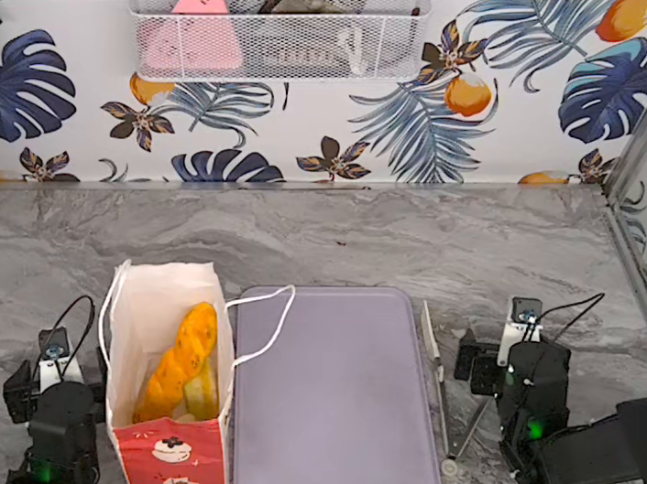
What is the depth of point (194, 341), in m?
0.85
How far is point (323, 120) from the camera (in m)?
1.16
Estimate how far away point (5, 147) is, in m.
1.21
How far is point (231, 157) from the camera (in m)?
1.22
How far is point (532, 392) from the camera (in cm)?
75.0
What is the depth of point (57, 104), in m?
1.14
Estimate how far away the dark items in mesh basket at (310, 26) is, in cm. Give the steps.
Edge pixels: (245, 26), (374, 26)
Actual size ≈ 18.0 cm
Apparent size = 374 − 245 = 129 px
Focal length ≈ 680 px
Depth = focal length × actual size / apparent size = 680 × 18.0 / 129 = 94.9 cm
